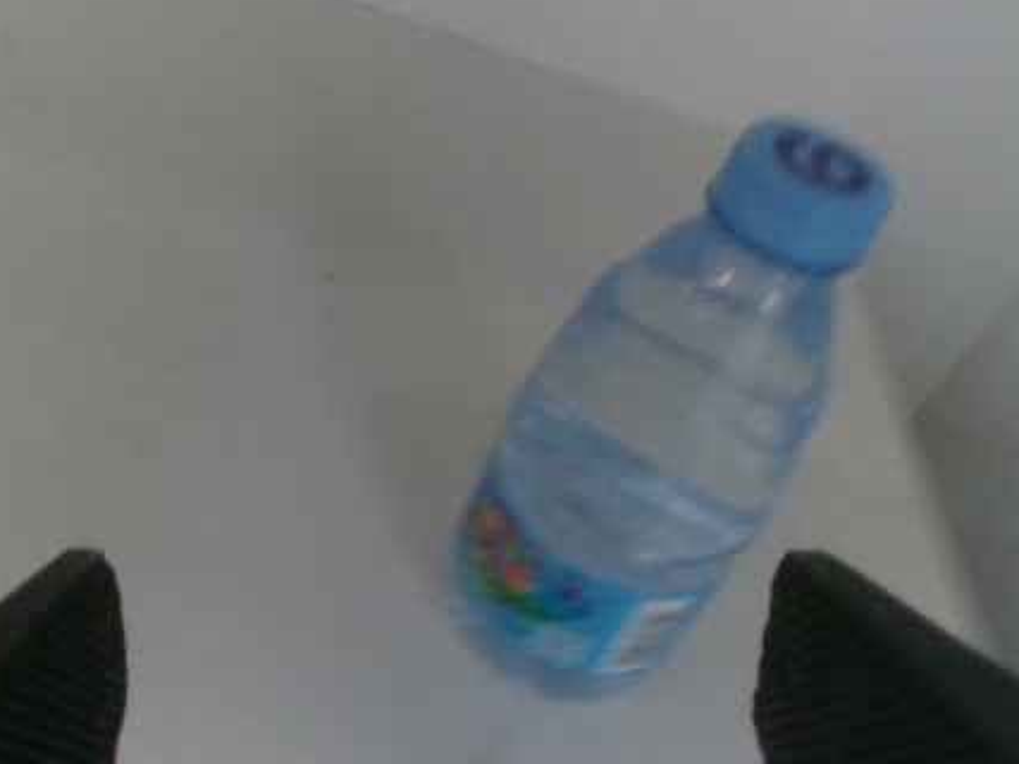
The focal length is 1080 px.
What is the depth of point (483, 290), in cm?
40.7
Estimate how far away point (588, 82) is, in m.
0.546
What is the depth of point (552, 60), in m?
0.557
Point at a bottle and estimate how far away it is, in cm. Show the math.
Position in the image: (669, 402)
Edges: (553, 342), (791, 468)
Size in pixels = sqrt((791 - 553)**2 + (468 - 342)**2) = 269 px
True size ~ 5.6 cm
Distance = focal length * true size / size in pixels = 1080 * 5.6 / 269 = 22.5 cm
